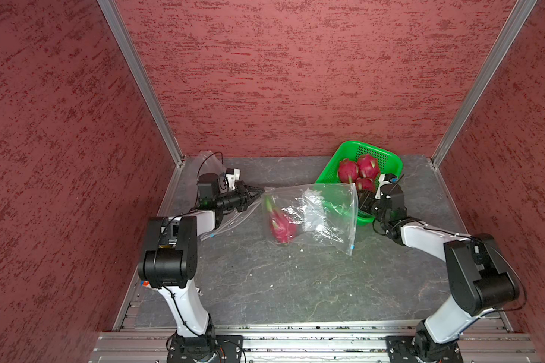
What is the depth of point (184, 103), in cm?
105.0
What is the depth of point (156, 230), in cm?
53.6
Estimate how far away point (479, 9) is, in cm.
80.2
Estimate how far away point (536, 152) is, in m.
0.756
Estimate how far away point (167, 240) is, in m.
0.568
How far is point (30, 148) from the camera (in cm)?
56.7
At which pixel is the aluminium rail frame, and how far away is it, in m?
(515, 360), 0.748 m
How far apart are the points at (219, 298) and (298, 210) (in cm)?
37.1
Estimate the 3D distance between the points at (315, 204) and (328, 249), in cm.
19.5
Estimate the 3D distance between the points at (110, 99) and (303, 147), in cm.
72.5
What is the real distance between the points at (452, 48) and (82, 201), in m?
1.191
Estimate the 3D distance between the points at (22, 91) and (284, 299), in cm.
81.7
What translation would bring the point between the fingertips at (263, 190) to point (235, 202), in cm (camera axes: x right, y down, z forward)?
-8.0, 3.9, -7.6
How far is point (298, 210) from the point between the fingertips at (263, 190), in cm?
15.0
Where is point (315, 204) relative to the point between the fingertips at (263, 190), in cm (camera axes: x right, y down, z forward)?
17.5, 4.2, -8.2
